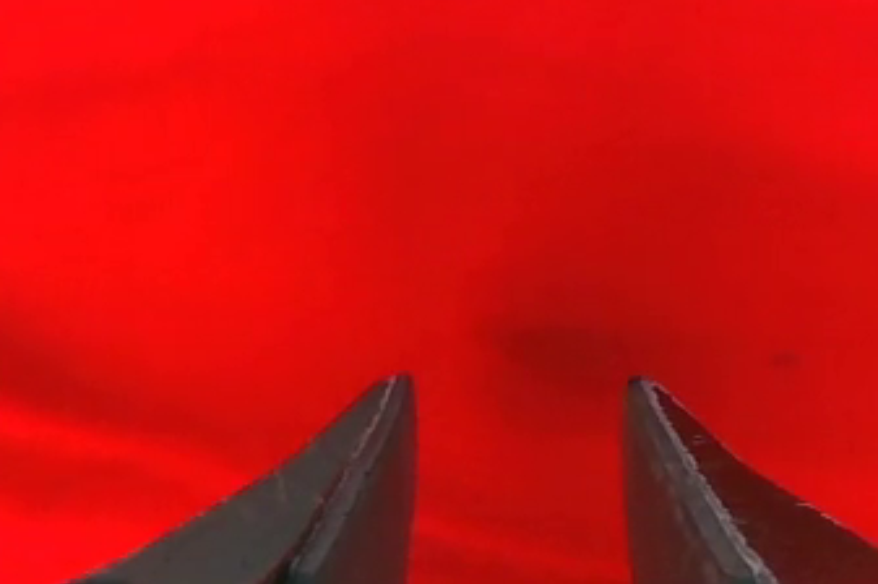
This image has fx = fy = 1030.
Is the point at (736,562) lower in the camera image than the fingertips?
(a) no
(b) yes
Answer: (b) yes
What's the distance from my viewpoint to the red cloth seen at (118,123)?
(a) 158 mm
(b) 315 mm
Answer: (a) 158 mm
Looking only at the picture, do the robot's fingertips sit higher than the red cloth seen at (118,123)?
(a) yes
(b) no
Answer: (b) no
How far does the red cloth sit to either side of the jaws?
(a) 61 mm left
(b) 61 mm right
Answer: (a) 61 mm left
